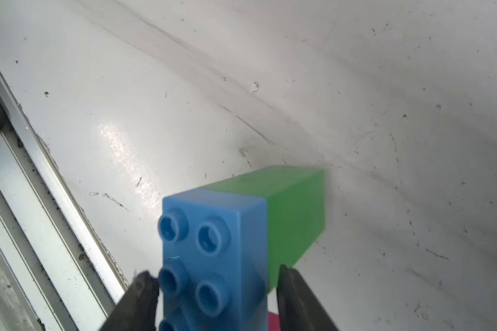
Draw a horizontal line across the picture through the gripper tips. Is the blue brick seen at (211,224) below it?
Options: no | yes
no
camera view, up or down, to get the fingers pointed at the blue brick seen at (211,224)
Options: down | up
up
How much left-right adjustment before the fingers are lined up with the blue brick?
Left: 0.2 cm
